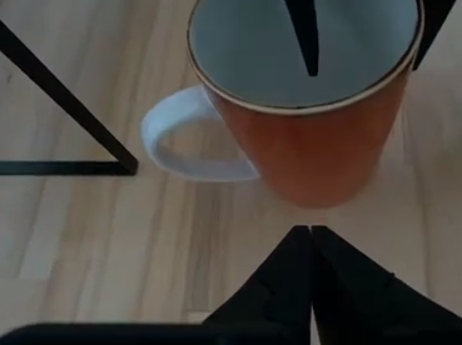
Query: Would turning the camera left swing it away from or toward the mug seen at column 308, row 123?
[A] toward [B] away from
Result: [B] away from
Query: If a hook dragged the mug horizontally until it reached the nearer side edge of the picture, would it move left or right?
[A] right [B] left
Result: [A] right
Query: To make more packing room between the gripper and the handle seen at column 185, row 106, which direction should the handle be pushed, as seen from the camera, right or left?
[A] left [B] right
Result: [A] left
